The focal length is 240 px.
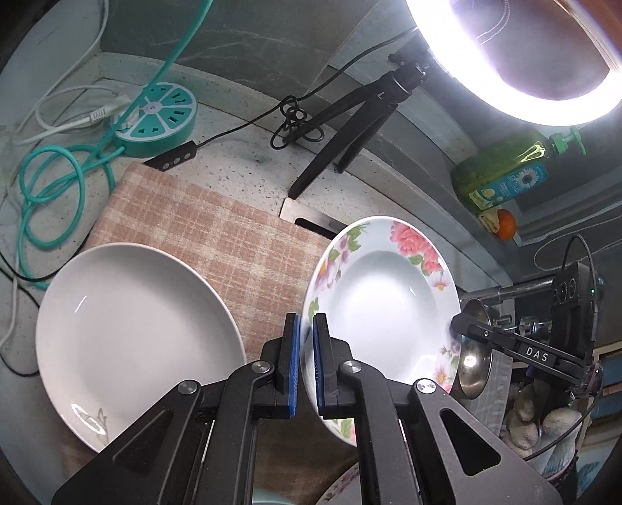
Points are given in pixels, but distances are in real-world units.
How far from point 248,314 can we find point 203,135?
0.23 metres

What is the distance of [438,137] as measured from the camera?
367 mm

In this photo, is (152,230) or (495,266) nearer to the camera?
(152,230)

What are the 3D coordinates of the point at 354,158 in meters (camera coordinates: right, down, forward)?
(0.070, -0.146, 0.325)

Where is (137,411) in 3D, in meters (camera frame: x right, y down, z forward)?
(-0.140, 0.127, 0.129)

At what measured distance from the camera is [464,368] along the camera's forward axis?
0.28m

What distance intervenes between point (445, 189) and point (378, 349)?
314 mm

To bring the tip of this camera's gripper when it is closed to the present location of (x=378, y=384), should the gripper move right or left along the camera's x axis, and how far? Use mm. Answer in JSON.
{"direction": "right", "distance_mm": 24}

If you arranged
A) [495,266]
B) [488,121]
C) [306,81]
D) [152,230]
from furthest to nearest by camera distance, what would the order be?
[495,266] > [488,121] > [306,81] > [152,230]

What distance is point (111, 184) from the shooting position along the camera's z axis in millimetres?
187

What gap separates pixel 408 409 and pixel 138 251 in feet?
0.60

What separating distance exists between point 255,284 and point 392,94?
0.713 ft

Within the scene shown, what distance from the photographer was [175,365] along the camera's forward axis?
0.519 feet

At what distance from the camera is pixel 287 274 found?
0.754 ft

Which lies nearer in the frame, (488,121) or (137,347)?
(137,347)

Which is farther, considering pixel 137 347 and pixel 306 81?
pixel 306 81

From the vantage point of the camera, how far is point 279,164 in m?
0.30

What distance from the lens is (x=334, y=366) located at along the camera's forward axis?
0.262ft

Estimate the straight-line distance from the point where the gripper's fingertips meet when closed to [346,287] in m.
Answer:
0.05

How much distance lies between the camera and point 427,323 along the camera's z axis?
0.20 metres

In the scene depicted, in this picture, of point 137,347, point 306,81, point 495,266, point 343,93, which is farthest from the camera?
point 495,266

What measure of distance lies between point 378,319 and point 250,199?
190 mm

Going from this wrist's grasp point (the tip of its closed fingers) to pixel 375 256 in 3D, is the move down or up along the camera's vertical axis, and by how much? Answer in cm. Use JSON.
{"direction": "up", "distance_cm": 3.6}

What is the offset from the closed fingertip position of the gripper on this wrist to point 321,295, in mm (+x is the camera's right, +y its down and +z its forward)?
(9, -12, 11)

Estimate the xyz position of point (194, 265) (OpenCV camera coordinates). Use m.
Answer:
(-0.096, 0.007, 0.188)

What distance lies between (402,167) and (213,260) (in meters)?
0.30

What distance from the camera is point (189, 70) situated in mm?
218
